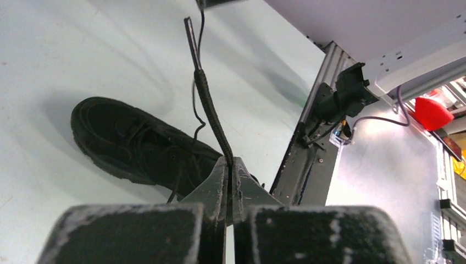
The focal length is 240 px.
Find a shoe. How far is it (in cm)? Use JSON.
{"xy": [133, 145], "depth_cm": 29.7}
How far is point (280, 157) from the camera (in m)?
0.494
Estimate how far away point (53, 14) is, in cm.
39.5
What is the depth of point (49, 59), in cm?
36.4
